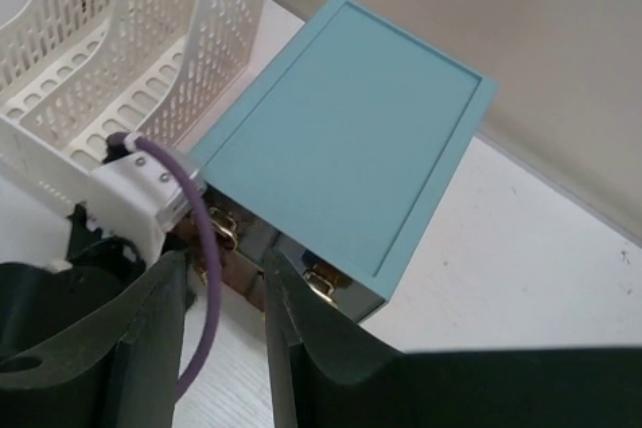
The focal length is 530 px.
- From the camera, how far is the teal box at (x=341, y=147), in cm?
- about 38.6 cm
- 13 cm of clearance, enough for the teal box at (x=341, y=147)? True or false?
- false
